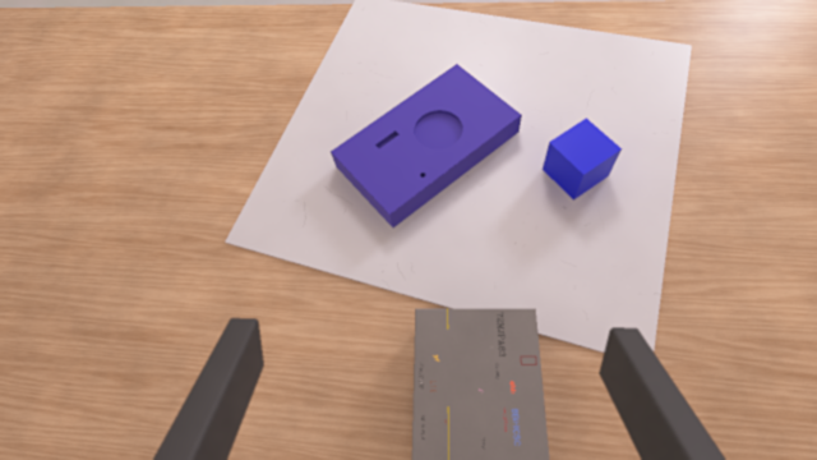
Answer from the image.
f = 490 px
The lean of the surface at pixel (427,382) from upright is 90 degrees.
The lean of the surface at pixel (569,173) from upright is 1 degree.
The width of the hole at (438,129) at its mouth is 4 centimeters.
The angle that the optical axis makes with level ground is 63 degrees.
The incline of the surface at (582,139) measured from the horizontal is 0 degrees.
